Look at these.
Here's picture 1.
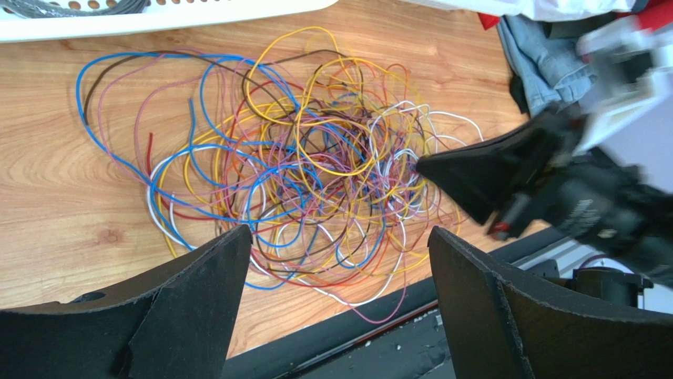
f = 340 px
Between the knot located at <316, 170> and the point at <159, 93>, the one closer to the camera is the point at <159, 93>.
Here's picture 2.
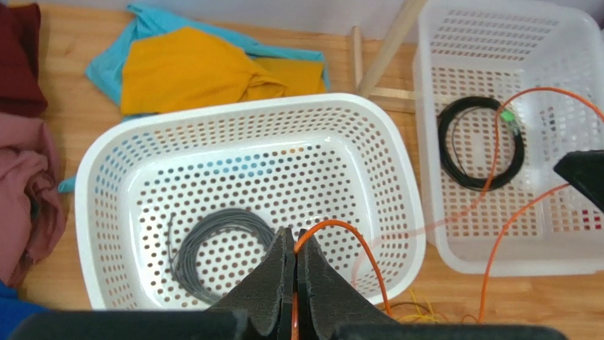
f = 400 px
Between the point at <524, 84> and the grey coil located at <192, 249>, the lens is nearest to the grey coil located at <192, 249>.
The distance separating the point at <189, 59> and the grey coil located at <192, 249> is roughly 24 centimetres.
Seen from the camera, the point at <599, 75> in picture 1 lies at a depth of 20 centimetres.
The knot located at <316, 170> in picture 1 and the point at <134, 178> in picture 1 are 15 centimetres apart.
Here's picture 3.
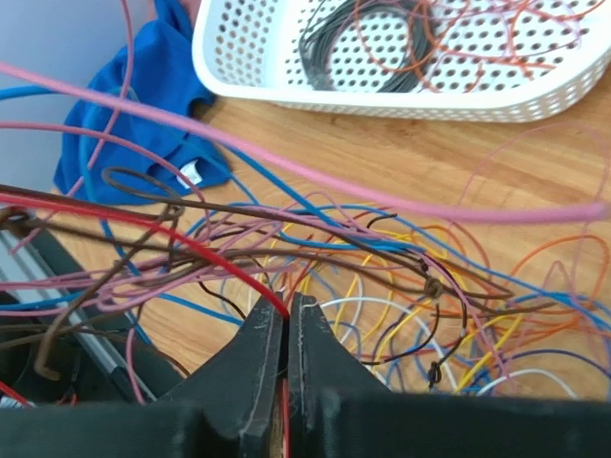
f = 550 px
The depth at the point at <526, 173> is 38 centimetres.
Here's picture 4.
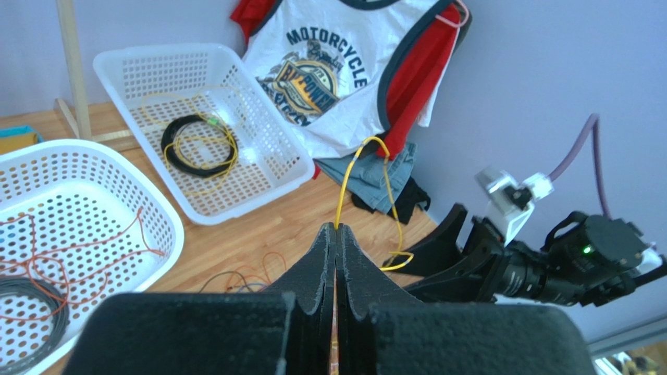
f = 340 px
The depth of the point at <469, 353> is 3 centimetres.
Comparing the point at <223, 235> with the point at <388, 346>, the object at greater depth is the point at <223, 235>.
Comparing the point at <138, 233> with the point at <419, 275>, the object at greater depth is the point at <138, 233>.
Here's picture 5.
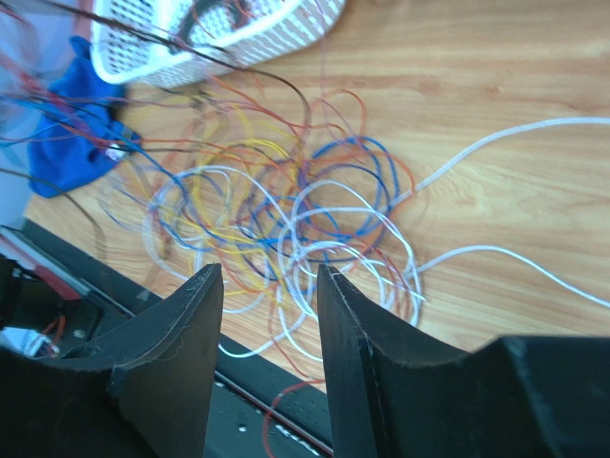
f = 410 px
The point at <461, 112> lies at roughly 33 centimetres from the camera.
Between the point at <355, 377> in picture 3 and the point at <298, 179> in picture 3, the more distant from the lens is the point at <298, 179> in picture 3.
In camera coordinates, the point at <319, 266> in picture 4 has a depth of 9 centimetres.
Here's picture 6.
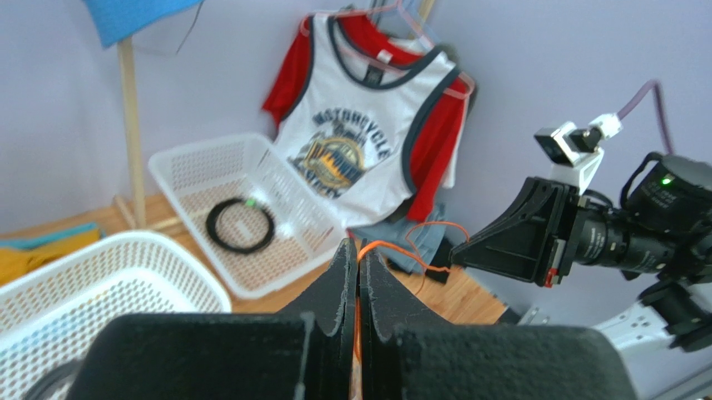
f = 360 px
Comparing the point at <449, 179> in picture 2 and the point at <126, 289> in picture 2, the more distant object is the point at <449, 179> in picture 2.
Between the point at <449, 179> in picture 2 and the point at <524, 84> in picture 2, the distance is 21 centimetres.
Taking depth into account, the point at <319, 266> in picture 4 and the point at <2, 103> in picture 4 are 75 centimetres apart.
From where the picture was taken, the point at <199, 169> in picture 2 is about 49 centimetres away.
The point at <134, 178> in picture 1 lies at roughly 26 centimetres from the camera.
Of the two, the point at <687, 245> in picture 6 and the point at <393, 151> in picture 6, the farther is the point at <393, 151> in picture 6.
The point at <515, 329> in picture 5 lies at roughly 27 centimetres from the camera.
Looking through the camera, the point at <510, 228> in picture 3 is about 37 centimetres away.
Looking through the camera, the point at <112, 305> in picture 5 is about 48 centimetres away.
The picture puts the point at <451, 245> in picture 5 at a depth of 30 centimetres.
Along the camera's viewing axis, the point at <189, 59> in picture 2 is 52 centimetres out.
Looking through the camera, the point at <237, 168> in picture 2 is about 50 centimetres away.
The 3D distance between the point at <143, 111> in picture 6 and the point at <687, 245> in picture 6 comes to 82 centimetres.
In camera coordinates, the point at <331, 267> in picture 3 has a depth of 43 centimetres.
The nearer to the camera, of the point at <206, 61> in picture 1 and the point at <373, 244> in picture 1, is the point at <206, 61> in picture 1.
